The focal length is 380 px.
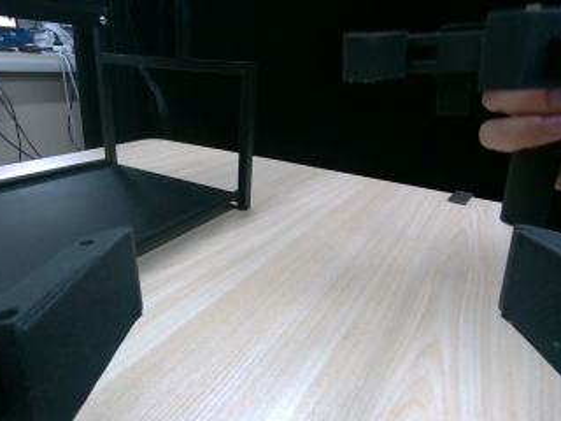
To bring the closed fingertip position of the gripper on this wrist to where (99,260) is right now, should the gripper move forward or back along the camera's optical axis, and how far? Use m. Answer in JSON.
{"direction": "back", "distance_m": 0.039}

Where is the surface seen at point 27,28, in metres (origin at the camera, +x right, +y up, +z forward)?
(-1.145, 0.821, 1.738)

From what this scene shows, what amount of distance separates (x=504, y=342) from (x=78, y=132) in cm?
191.0

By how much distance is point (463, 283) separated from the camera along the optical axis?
269 mm

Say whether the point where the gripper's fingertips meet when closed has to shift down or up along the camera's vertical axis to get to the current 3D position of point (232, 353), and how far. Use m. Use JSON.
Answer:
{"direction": "down", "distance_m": 0.065}

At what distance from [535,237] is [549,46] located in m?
0.085

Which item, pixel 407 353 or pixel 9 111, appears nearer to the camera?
pixel 407 353

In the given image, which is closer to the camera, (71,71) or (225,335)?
(225,335)

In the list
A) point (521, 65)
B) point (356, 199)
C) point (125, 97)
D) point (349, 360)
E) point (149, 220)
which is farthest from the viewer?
point (125, 97)

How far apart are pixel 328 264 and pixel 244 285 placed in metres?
0.069

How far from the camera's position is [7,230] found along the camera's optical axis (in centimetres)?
29.7

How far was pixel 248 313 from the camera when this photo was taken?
22.5 centimetres

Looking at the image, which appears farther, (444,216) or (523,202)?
(444,216)

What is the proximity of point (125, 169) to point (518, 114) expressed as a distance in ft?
1.354

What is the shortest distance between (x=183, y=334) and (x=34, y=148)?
5.776 feet

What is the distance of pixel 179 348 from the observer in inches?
7.69

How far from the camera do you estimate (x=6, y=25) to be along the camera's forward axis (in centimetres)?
169.4

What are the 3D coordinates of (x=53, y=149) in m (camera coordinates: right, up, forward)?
(-0.996, 0.266, 1.687)

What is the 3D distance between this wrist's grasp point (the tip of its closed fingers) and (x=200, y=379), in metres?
0.107

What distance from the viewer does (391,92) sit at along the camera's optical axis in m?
0.922

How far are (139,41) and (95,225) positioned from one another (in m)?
1.140

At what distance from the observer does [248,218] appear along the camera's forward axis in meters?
0.362

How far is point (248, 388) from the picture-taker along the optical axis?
173 millimetres

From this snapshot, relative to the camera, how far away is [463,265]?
0.296m

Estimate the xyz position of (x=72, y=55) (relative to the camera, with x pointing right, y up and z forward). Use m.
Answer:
(-0.889, 0.665, 1.643)

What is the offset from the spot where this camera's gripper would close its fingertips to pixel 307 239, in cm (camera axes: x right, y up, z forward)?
(1.1, -1.7, 21.1)

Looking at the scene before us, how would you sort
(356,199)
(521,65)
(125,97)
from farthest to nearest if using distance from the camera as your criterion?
(125,97)
(356,199)
(521,65)
